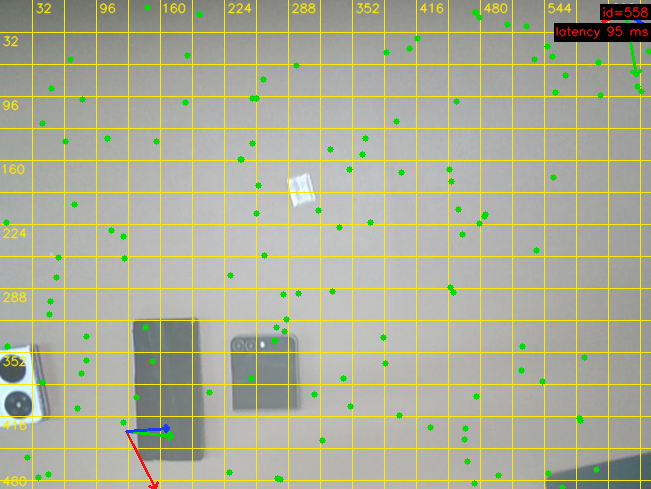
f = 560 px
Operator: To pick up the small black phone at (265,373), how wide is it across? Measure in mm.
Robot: 74 mm.
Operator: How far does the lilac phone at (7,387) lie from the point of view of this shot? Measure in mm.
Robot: 603 mm.
